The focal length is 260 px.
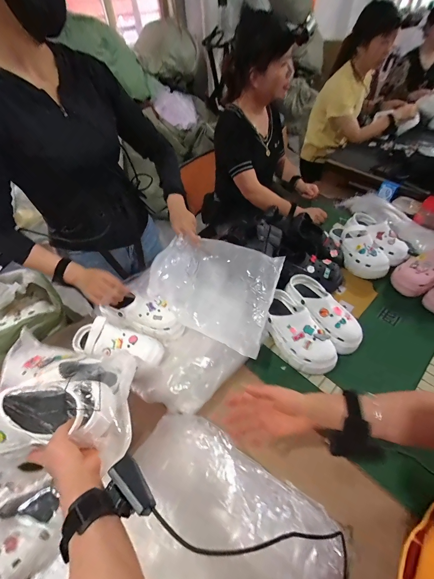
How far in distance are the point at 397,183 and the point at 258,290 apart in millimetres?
1114

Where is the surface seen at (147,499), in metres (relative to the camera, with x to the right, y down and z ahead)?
(-0.087, 0.262, 0.325)

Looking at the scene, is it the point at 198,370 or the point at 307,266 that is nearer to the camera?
the point at 198,370

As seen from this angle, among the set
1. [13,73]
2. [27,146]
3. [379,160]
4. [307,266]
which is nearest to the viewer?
[13,73]

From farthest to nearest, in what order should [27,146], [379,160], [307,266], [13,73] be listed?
[379,160]
[307,266]
[27,146]
[13,73]

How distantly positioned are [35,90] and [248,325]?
696mm

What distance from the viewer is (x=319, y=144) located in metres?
1.796

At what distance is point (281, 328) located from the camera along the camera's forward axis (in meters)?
0.700

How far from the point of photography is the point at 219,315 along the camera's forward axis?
2.196 ft

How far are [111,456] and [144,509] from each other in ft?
0.417

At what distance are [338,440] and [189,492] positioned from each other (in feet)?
0.951

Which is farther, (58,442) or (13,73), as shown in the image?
(13,73)

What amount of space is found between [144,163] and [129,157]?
0.047 meters

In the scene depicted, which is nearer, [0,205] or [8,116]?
[8,116]

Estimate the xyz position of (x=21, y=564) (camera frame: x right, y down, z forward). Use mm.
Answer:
(-322, 454, 431)

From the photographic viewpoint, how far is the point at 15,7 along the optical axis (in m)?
0.449

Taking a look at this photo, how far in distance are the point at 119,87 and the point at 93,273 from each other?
0.500 meters

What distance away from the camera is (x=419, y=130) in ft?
5.506

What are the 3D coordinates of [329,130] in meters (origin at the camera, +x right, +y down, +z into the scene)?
(0.745, -1.049, 1.721)

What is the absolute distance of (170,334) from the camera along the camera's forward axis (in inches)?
28.19

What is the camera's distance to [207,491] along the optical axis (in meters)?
0.491

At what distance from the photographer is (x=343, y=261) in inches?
37.78

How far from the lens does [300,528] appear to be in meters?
0.480
